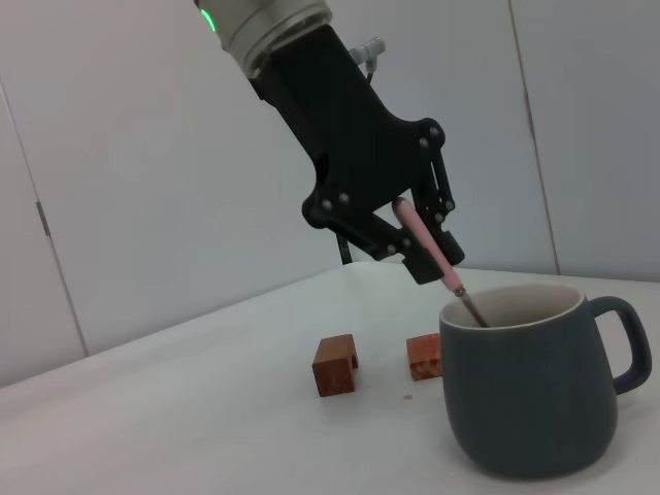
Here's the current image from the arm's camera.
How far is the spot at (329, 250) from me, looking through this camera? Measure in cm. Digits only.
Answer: 100.1
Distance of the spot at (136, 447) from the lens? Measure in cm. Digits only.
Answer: 49.9
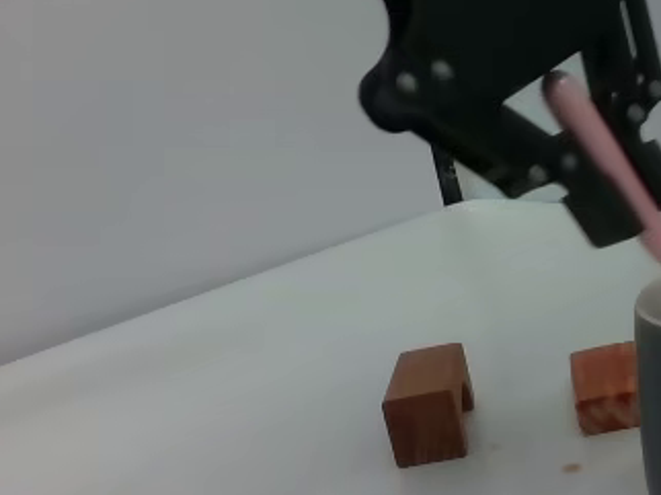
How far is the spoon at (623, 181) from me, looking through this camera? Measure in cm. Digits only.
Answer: 36.6
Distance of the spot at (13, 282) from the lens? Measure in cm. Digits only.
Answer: 87.4
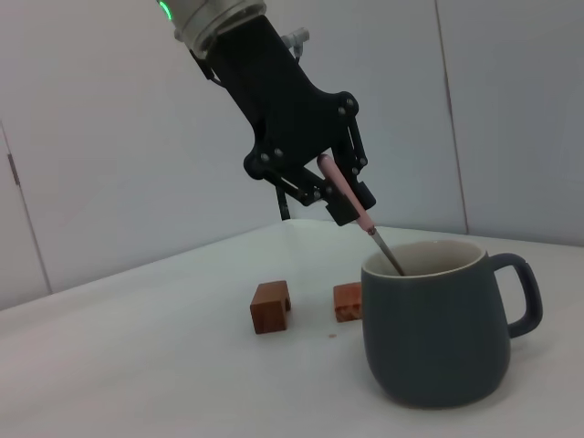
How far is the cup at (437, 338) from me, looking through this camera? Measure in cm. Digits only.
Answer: 33.3
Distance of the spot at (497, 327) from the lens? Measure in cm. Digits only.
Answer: 34.4
